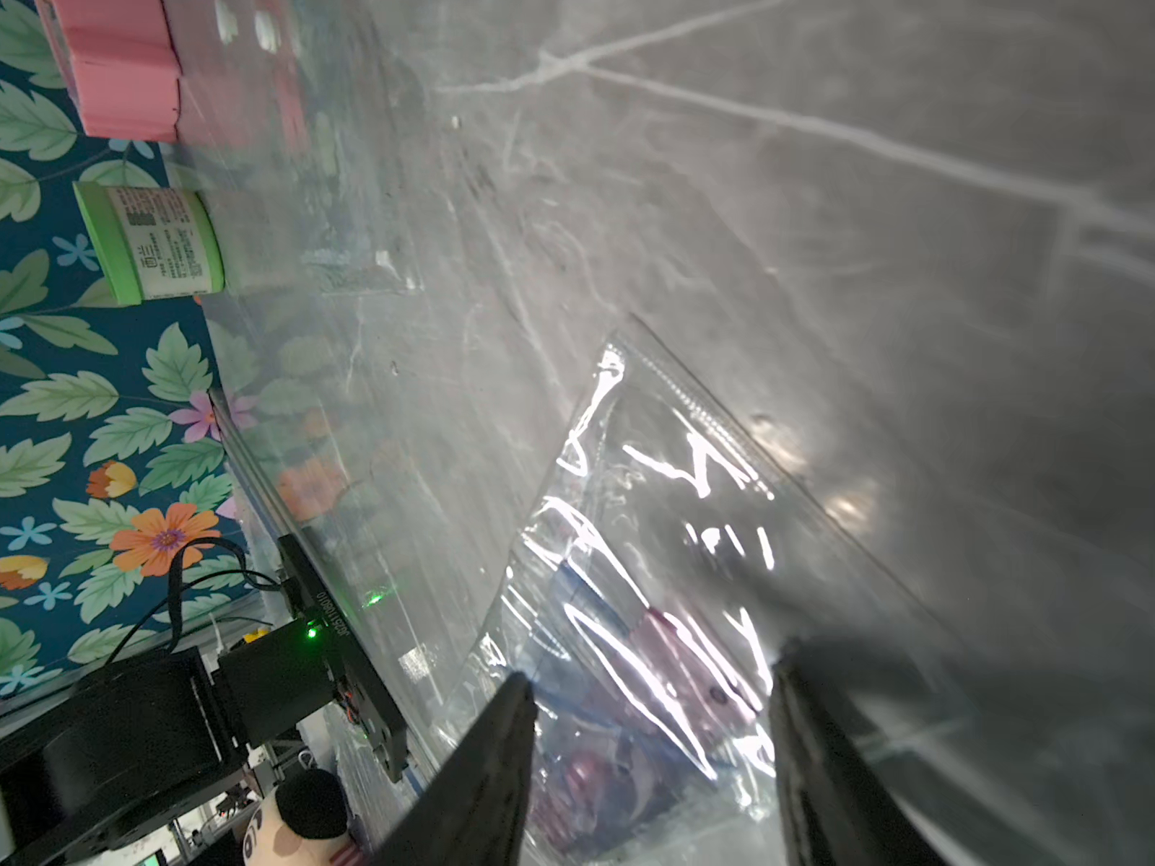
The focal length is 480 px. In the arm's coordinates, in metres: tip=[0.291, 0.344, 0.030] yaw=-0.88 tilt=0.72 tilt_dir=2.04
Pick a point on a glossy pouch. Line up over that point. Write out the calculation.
Glossy pouch: pixel (675, 525)
Going straight down, the gripper lands at: (700, 639)
Offset right in the picture ~ -0.007 m
Offset up in the picture ~ 0.024 m
Picture right, in the arm's axes = (cos(yaw), sin(yaw)) = (cos(-0.88), sin(-0.88)) = (0.637, -0.771)
Picture up, in the arm's axes = (-sin(yaw), cos(yaw)) = (0.771, 0.637)
Move = offset right * picture right + offset up * picture up = -0.007 * (0.637, -0.771) + 0.024 * (0.771, 0.637) = (0.014, 0.021) m
Target = tip + move = (0.291, 0.344) + (0.014, 0.021) = (0.305, 0.365) m
Distance to move = sqrt(0.014**2 + 0.021**2) = 0.025 m
Already lined up (within 0.02 m)? 0.025 >= 0.02, so no
